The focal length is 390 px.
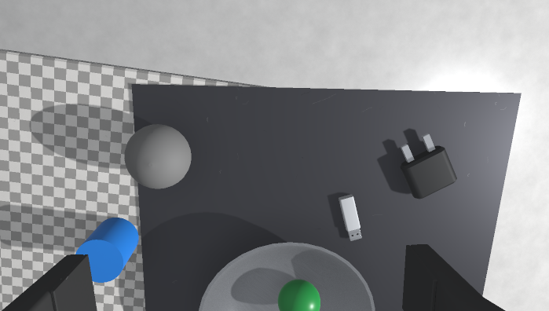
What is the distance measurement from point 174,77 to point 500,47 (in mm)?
1133

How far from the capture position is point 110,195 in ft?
1.237

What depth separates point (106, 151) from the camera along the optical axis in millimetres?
366

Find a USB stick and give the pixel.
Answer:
(350,217)

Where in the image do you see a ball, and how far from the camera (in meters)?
(157, 156), 0.312 meters

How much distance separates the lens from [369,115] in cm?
37.2

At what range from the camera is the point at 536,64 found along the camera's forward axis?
1.182 metres

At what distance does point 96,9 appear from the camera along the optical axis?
1.067 m

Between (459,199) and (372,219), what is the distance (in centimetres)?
9.1

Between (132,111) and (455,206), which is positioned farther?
(455,206)

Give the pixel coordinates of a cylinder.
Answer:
[109,248]

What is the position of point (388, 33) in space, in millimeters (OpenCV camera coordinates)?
(327, -351, 1132)

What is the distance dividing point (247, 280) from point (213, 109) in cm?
18.0

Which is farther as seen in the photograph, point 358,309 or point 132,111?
point 358,309

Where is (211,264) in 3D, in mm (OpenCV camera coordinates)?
(-65, 113, 399)

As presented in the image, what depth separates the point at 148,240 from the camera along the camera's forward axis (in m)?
0.388

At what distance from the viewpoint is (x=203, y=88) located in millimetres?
356

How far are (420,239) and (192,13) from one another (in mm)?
916

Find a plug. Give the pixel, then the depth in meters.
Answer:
(427, 169), 0.372 meters

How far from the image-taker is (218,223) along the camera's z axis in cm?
38.9
